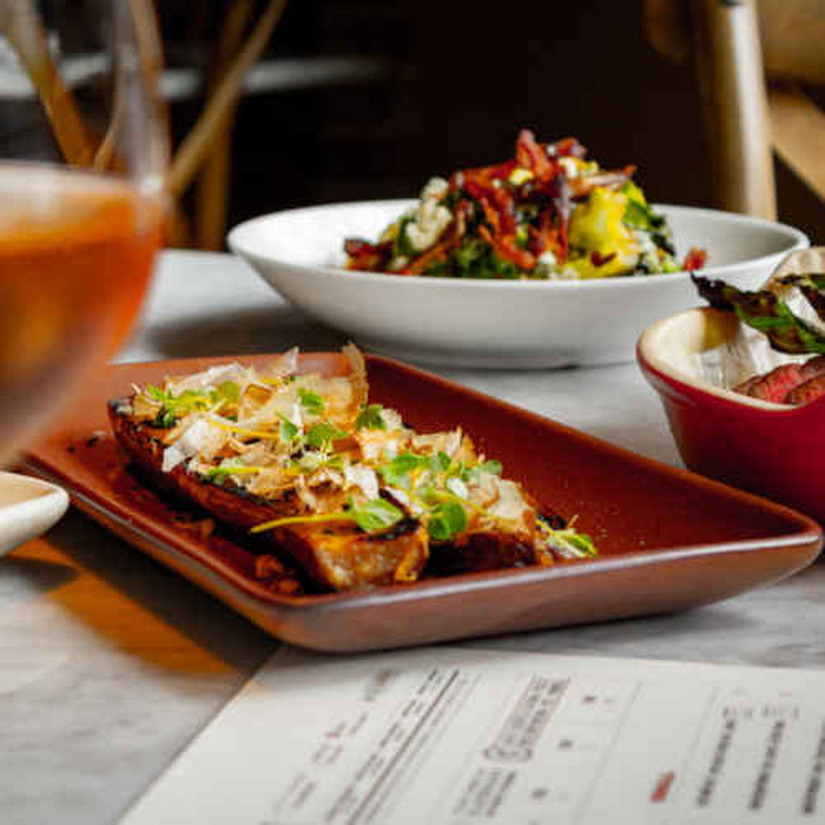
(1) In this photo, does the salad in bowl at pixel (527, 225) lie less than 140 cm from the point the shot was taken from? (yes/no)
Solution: Yes
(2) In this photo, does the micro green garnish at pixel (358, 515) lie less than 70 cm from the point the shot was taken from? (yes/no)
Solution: Yes
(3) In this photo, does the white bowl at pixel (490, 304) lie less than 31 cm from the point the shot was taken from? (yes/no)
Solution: No
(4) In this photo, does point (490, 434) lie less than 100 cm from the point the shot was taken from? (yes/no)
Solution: Yes
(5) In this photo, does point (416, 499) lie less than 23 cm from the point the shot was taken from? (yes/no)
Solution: No
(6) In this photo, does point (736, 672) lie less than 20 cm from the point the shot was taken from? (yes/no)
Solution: No
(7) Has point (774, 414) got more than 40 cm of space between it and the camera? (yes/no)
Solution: Yes
